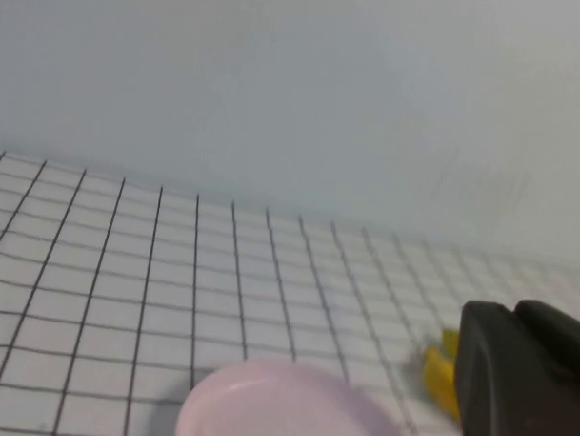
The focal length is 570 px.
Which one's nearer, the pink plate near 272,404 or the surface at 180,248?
the pink plate near 272,404
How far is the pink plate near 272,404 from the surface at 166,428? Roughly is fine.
9 cm
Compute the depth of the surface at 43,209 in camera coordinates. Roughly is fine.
62 cm
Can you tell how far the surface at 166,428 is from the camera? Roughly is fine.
43 cm
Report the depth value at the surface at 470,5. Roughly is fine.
65 cm
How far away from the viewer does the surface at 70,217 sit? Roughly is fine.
62 cm
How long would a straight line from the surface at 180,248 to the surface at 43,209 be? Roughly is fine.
15 cm
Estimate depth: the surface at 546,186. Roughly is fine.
82 cm
